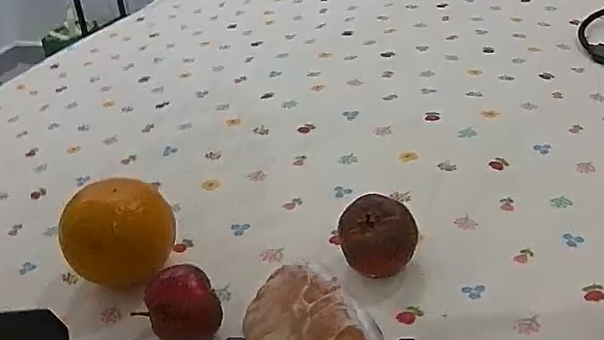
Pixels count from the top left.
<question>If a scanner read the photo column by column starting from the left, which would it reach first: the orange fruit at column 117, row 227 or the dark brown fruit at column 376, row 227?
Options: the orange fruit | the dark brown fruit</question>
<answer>the orange fruit</answer>
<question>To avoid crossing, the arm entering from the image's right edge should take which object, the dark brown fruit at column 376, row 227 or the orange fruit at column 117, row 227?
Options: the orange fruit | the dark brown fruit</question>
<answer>the dark brown fruit</answer>
